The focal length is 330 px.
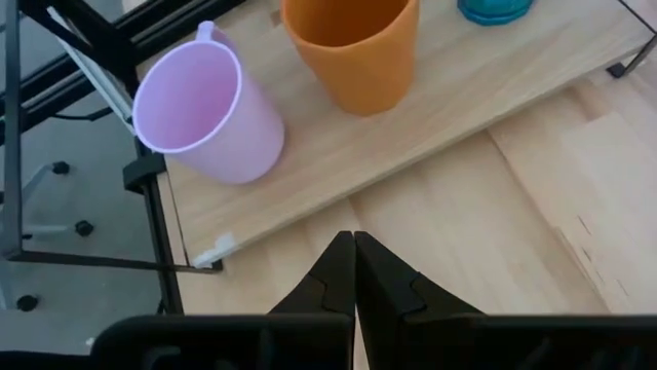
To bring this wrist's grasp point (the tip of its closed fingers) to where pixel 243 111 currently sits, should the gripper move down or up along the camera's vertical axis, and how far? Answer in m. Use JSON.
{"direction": "up", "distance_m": 0.069}

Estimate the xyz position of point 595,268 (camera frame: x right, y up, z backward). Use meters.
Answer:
(0.201, -0.060, -0.244)

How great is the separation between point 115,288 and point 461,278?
1493 millimetres

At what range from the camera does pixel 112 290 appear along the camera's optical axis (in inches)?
53.18

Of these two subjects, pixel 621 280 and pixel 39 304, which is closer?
pixel 621 280

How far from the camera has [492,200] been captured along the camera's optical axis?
10.91 inches

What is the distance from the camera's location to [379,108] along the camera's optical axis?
268 millimetres

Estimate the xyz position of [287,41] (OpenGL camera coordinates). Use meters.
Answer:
(-0.038, 0.147, -0.333)

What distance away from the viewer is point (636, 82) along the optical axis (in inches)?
10.71

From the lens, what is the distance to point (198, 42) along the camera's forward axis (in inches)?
8.99

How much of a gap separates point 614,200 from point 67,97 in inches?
24.62

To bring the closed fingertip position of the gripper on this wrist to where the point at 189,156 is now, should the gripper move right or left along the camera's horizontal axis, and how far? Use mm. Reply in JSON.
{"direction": "left", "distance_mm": 99}

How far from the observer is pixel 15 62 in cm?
21.7

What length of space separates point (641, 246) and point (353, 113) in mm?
237

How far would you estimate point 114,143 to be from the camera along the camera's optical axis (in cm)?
158.6

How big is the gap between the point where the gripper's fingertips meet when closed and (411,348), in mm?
53

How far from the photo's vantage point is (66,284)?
1.425 metres

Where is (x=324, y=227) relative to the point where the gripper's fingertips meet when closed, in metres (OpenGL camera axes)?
(-0.011, -0.018, -0.202)

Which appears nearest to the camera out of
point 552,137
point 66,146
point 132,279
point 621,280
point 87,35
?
point 621,280

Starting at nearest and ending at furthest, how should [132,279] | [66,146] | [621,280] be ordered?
[621,280], [132,279], [66,146]

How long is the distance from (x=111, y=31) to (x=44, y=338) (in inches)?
61.48

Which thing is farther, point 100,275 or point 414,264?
point 100,275

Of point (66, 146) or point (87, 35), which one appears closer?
point (87, 35)

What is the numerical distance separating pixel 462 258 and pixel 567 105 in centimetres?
16.1

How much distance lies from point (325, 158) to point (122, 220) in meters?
1.463

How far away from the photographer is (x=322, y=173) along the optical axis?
0.280 meters

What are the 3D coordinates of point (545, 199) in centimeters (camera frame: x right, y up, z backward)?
(17.8, -1.0, -26.6)
